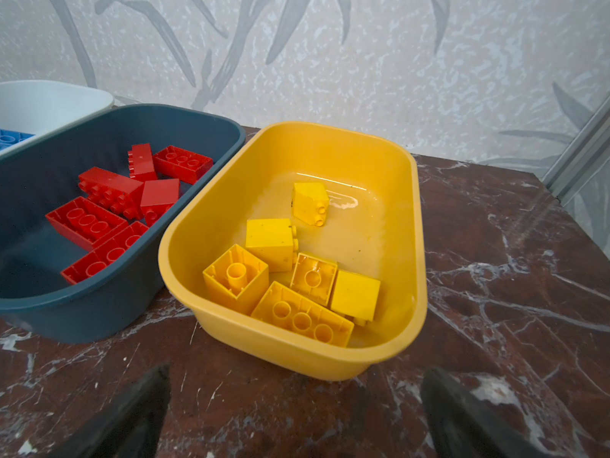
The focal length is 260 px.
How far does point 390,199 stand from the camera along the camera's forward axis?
0.279 meters

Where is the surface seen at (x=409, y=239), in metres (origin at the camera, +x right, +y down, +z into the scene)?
(0.076, 0.007, 0.194)

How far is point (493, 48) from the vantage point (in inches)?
13.92

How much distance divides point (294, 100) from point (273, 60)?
0.062 metres

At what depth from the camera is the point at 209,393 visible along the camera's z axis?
6.28 inches

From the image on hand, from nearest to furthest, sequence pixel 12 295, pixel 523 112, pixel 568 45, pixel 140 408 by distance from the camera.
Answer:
1. pixel 140 408
2. pixel 12 295
3. pixel 568 45
4. pixel 523 112

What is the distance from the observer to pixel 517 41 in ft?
1.136

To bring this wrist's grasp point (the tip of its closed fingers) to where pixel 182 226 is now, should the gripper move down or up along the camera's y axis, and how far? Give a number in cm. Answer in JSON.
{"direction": "up", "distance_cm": 5.3}

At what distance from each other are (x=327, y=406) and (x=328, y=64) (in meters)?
0.404

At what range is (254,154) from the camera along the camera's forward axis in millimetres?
259

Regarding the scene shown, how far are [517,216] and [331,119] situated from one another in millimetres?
288

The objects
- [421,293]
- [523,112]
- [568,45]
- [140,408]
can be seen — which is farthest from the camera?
[523,112]

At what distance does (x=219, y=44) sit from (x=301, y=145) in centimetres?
23.8

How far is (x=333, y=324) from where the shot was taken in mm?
176

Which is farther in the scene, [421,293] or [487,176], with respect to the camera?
[487,176]

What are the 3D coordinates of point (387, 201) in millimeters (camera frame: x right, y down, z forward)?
(89, -27, 284)

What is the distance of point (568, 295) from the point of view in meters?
0.253

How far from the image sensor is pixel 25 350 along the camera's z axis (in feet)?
0.532

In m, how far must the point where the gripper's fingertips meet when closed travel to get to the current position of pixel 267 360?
0.078

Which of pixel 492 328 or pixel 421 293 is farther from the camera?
pixel 492 328

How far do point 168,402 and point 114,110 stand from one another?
306 mm

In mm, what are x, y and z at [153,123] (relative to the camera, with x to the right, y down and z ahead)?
(-182, -118, 300)

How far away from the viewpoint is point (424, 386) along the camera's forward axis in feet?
0.318

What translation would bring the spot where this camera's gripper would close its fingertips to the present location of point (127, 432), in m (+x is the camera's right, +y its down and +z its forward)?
(-0.046, 0.003, -0.025)

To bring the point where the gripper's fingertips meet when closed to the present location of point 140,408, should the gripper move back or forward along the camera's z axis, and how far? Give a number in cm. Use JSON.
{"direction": "back", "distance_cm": 1.9}

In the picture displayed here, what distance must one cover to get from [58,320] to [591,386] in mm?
349

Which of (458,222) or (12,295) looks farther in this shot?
(458,222)
